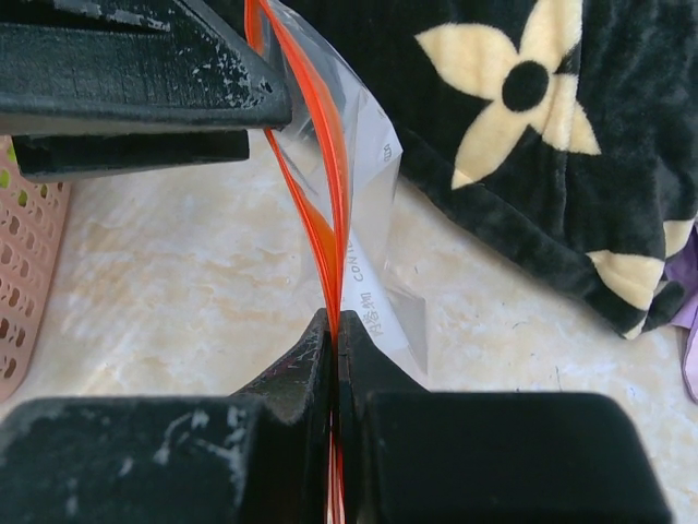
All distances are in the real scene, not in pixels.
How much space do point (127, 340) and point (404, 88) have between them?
0.970 feet

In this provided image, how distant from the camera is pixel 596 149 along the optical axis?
0.984 feet

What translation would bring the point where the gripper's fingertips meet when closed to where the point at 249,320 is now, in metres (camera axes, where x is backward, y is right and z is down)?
(-0.205, -0.079, 0.025)

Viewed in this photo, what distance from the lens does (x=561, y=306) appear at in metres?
0.388

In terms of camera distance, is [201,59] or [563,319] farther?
[563,319]

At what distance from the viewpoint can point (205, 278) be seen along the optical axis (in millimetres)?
366

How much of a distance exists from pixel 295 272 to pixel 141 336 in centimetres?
13.4

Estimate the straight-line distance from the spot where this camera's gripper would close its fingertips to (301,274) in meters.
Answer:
0.231

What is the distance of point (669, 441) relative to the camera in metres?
0.347

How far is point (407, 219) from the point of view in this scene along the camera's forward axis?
0.410m

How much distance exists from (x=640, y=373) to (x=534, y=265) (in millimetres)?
138

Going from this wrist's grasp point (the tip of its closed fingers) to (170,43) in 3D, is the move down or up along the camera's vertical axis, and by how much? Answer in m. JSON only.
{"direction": "up", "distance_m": 0.073}

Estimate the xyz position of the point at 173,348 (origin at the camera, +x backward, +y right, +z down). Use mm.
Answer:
(-338, -139, 66)

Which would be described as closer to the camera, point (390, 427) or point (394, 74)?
point (390, 427)

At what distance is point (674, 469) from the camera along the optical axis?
1.109 feet

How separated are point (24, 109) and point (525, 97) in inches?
11.96

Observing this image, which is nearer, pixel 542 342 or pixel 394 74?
pixel 394 74

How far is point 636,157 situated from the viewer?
0.299 m

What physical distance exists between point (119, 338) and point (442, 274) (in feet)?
0.909

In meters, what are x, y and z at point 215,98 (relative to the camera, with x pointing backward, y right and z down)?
(-0.106, -0.033, -0.042)

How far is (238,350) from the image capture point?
1.126ft

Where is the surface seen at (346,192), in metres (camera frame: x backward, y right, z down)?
(-0.121, -0.001, -0.021)

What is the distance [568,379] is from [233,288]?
29.5cm

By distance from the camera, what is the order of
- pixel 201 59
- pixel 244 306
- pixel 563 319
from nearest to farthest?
pixel 201 59, pixel 244 306, pixel 563 319

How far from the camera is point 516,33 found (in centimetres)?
29.2

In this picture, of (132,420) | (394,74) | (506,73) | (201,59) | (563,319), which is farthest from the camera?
(563,319)

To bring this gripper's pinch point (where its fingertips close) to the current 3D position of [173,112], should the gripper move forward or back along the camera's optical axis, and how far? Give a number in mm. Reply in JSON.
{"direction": "back", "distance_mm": 48}
